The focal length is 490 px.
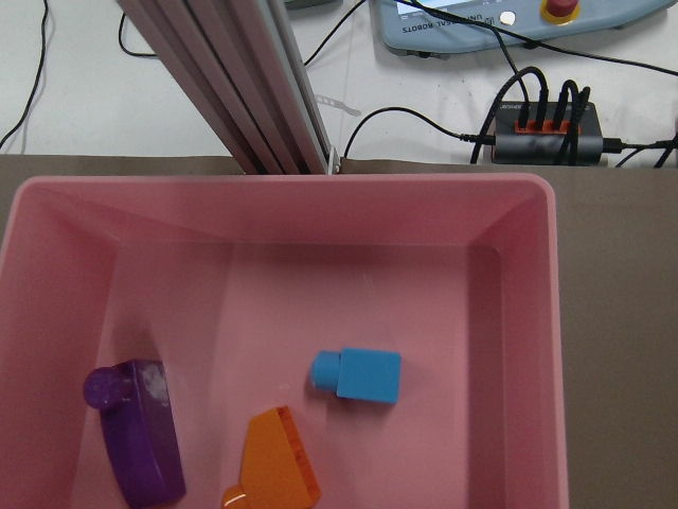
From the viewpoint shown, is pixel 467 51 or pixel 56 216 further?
pixel 467 51

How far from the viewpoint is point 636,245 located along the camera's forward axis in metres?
0.341

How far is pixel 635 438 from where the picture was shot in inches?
12.15

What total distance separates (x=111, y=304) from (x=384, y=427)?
0.757 ft

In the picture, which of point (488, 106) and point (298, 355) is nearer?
point (298, 355)

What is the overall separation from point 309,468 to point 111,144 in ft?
1.428

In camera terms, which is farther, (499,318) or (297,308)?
(297,308)

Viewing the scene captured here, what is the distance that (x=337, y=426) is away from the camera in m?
0.337

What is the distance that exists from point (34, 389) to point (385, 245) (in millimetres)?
258

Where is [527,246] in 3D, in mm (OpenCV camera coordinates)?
(110, -4, 289)

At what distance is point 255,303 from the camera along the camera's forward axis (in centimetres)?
36.9

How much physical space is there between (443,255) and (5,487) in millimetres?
321

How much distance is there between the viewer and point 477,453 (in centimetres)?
31.9

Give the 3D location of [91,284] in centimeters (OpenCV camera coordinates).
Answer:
(-18.9, 2.4, 37.1)

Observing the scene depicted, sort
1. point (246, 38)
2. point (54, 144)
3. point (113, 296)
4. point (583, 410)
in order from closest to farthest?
1. point (246, 38)
2. point (583, 410)
3. point (113, 296)
4. point (54, 144)

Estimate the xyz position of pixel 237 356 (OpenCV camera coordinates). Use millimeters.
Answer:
(-75, 76, 360)

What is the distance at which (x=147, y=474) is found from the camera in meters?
0.319

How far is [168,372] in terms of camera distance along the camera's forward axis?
0.365m

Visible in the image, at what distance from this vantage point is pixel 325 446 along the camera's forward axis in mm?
334

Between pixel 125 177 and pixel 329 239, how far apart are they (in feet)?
0.474

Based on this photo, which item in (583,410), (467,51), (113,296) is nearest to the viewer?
(583,410)

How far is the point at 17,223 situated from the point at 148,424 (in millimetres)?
154

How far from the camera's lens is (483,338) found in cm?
33.8
